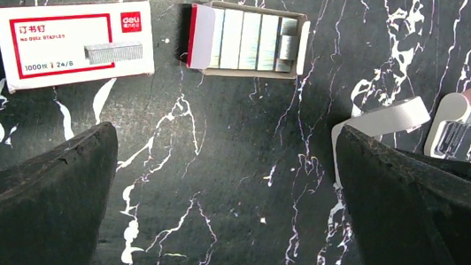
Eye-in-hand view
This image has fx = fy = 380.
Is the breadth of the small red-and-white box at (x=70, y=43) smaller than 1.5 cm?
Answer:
nope
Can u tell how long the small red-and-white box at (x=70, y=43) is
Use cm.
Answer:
around 6.7 cm
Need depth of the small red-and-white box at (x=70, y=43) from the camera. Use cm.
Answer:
around 17.8 cm
